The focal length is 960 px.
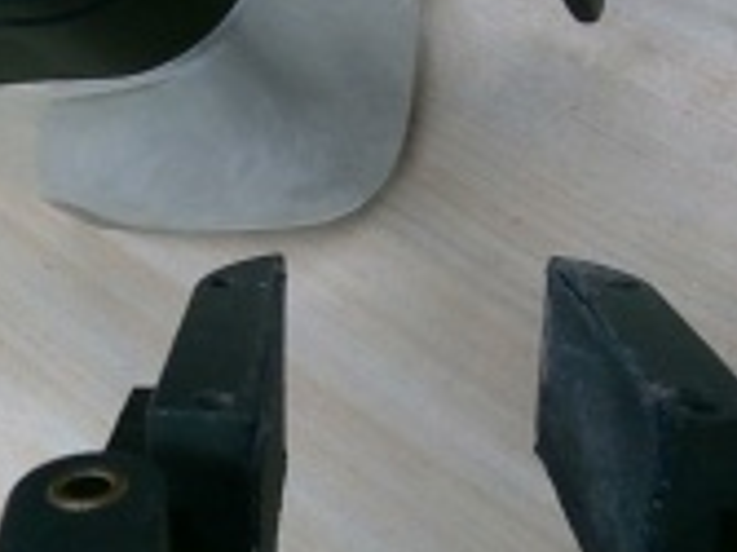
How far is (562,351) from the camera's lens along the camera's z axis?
99 millimetres

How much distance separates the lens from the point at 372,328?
0.166m

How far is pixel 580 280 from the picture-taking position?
0.322 ft

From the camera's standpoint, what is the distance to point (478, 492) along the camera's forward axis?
15.5 centimetres

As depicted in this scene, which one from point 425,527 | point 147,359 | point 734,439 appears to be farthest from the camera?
point 147,359

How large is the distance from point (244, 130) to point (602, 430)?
11.4 cm

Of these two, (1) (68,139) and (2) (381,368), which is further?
(1) (68,139)

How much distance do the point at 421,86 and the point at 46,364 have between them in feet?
0.293

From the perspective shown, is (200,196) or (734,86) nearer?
(734,86)

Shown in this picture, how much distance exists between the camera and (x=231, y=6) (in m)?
0.109

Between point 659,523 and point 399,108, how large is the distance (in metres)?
0.112

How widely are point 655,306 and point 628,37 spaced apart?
0.288ft

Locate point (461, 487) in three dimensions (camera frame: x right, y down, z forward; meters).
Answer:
(0.015, 0.034, 0.156)

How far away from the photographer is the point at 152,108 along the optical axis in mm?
190

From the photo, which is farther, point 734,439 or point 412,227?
point 412,227

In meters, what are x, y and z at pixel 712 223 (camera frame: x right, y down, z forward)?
(0.055, -0.008, 0.154)

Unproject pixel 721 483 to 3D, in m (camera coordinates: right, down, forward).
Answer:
(0.027, 0.016, 0.074)

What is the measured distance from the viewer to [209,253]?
0.589 ft

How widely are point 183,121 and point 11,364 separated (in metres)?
0.059

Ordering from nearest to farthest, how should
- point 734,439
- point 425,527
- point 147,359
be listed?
point 734,439 → point 425,527 → point 147,359

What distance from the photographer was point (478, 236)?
0.541ft

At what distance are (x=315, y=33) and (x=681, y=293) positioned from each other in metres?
0.084

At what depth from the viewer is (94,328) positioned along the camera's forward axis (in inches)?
7.19
